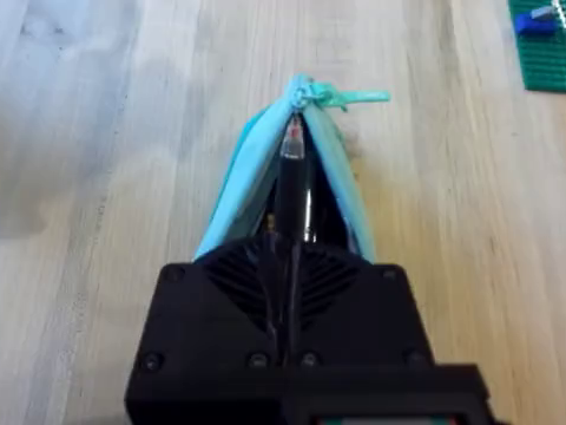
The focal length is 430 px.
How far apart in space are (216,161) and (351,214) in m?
0.137

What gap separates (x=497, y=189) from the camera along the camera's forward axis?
34.0 centimetres

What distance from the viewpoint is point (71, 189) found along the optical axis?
30.3cm

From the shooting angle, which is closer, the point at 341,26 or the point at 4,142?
the point at 4,142

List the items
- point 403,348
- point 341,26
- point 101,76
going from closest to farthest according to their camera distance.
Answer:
point 403,348 < point 101,76 < point 341,26

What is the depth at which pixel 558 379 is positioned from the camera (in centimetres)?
29.6

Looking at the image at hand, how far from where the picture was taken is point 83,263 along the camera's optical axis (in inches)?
11.29

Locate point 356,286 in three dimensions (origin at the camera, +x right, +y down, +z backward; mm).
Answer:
(26, 26, -155)

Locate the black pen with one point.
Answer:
(293, 188)

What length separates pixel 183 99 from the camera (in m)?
0.335

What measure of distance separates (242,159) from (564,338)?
0.259 m

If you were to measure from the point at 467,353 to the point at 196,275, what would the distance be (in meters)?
0.219

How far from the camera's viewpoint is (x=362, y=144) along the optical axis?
33.9cm

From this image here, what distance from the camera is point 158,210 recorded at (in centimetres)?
30.4

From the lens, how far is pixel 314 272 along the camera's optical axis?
164 mm

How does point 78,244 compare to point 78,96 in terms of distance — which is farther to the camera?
point 78,96

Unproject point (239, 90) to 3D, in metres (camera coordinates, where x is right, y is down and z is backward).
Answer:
(-0.035, -0.098, -0.344)

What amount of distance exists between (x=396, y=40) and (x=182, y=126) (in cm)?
20.3
